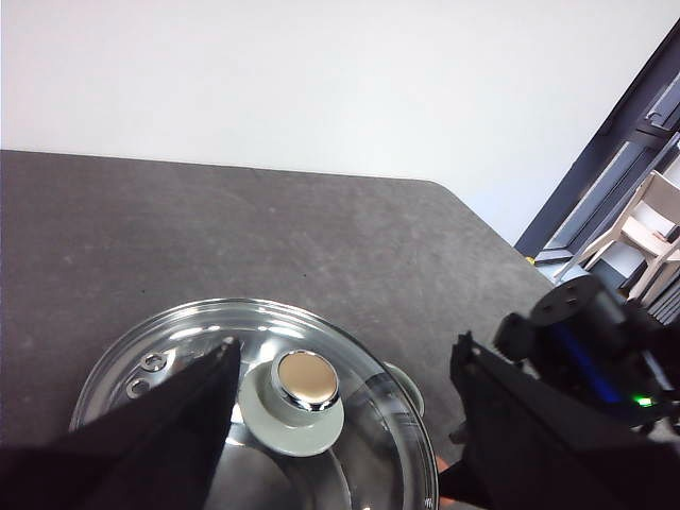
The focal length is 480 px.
Operator: Judged from the camera's view, is the sentence 'the lid is not on the gripper's right' true or false?
Robot: true
Operator: If a line-scan sensor read this frame column by column starting from the left edge, which would it capture first, the lid or the knob?
Robot: the lid
